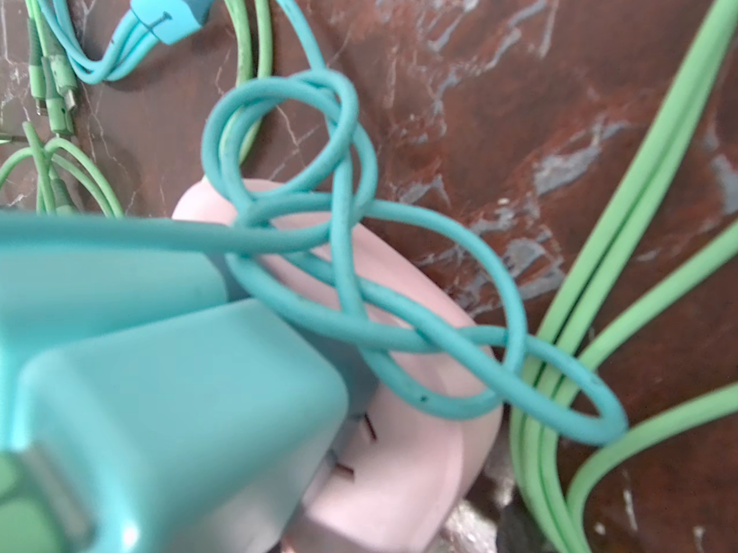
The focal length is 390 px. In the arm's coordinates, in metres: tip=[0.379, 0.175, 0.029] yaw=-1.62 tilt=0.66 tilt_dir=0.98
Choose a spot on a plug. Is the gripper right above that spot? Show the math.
Plug: at (172, 3)
Where the gripper would land: (380, 522)
Error right in the image ≈ -0.074 m
Error up in the image ≈ 0.128 m
Image right, in the arm's axes = (cos(yaw), sin(yaw)) = (cos(-1.62), sin(-1.62)) = (-0.049, -0.999)
Image up, in the arm's axes = (-sin(yaw), cos(yaw)) = (0.999, -0.049)
Move = error right × image right + error up × image up = -0.074 × (-0.049, -0.999) + 0.128 × (0.999, -0.049) = (0.131, 0.068) m
Target = tip + move = (0.379, 0.175) + (0.131, 0.068) = (0.510, 0.243) m
Distance to move = √(0.131² + 0.068²) = 0.148 m
Lined up (within 0.02 m)? 0.148 ≥ 0.02, so no
